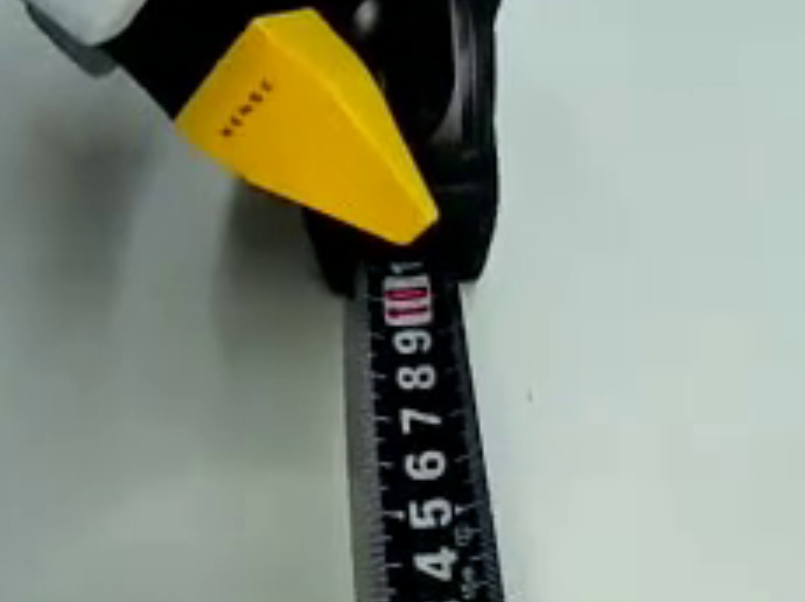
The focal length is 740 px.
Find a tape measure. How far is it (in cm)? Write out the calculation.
Pixel: (425, 540)
Edges: (356, 539), (491, 519)
Span in pixels = √((491 − 356)² + (539 − 519)²) = 136 px
True span ≈ 2.5 cm
Depth = focal length × true span / span in pixels = 740 × 2.5 / 136 = 13.6 cm
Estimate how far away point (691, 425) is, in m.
0.158
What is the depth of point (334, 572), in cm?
14.3
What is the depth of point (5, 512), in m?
0.149
